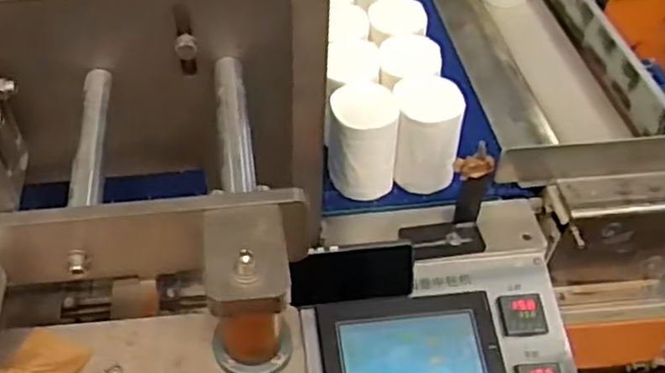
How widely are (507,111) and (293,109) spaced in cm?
51.5

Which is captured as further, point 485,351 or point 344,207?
point 344,207

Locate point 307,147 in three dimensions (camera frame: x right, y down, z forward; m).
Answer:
(-0.028, -0.039, 0.688)

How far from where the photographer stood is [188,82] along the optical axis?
1.968 feet

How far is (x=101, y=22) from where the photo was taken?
0.552m

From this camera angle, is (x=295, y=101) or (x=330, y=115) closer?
(x=295, y=101)

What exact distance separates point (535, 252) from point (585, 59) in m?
0.403

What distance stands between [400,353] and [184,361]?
0.389 m

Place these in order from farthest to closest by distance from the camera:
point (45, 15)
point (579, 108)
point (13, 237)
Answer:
point (579, 108) → point (45, 15) → point (13, 237)

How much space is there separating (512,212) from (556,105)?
280mm

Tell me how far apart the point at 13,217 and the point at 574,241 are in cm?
71.0

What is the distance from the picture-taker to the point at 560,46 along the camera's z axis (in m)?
1.159

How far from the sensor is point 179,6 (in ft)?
1.790

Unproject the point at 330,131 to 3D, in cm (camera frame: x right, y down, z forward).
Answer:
(-0.7, -7.0, 88.3)

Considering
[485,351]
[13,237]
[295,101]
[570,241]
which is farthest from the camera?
[570,241]

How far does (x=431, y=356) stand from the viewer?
0.786 metres

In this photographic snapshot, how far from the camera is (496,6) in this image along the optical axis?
1.196 meters

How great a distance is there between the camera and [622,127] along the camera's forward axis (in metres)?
1.004

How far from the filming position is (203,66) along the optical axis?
0.585 metres

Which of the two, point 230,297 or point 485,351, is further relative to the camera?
point 485,351

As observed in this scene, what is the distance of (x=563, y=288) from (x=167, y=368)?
27.64 inches

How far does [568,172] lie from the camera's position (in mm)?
921

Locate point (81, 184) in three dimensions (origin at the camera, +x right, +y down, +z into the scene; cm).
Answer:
(-18.2, -0.2, 46.5)
